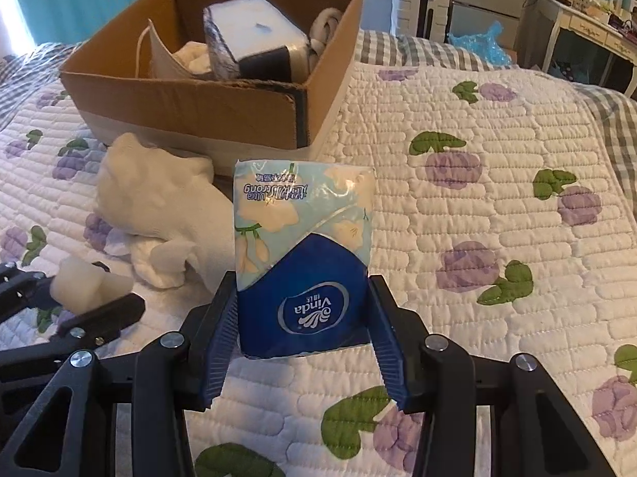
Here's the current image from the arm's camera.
The width across the soft tissue pack works out to 4.5 centimetres.
Between the soft tissue pack at (300, 216) and the cardboard box at (229, 121), the distance is 10.4 centimetres.
From the lens, the white quilt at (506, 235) is about 19.3 centimetres away.
